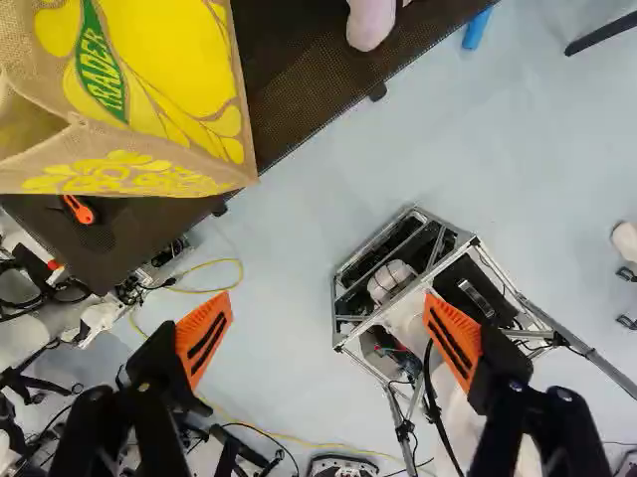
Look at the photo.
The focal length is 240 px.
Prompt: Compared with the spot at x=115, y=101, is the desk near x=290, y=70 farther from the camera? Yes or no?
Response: Yes

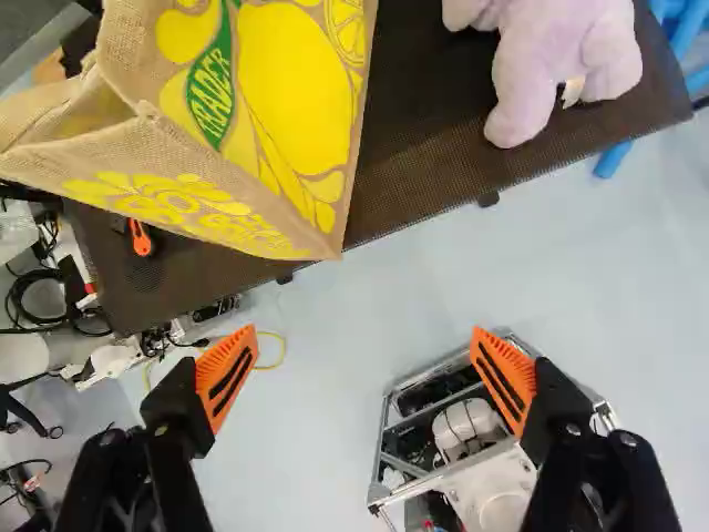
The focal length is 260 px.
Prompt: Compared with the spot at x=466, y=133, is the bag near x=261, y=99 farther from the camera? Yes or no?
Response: No

